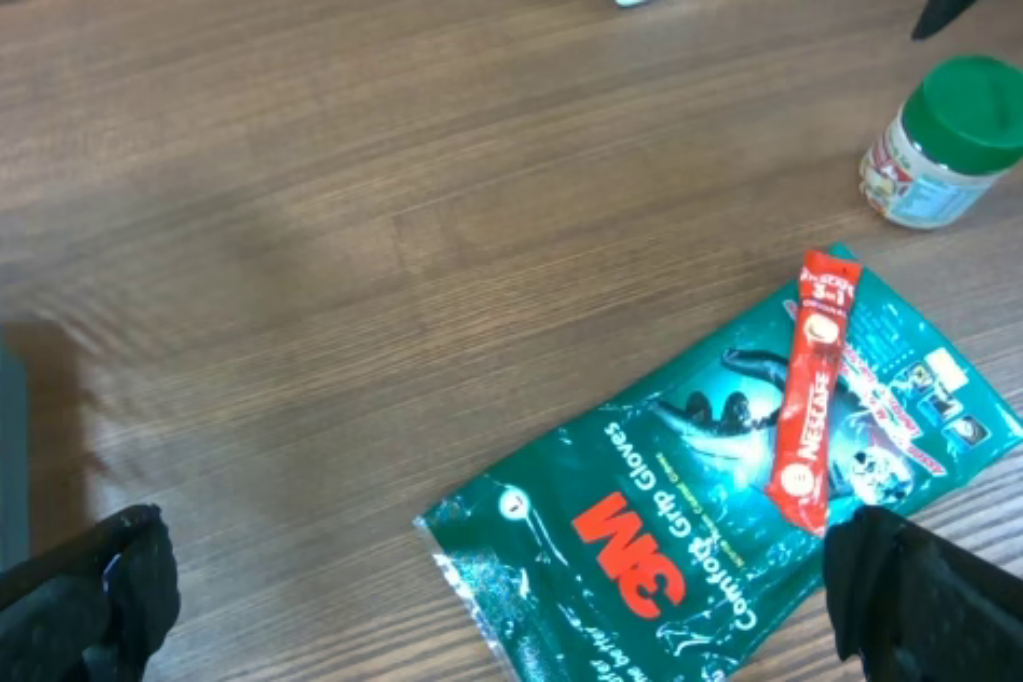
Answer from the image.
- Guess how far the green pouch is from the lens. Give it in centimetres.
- 32.8 centimetres
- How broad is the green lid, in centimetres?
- 6.2 centimetres
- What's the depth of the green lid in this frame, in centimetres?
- 35.5 centimetres
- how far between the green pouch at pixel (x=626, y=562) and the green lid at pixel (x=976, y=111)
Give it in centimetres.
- 28.8 centimetres
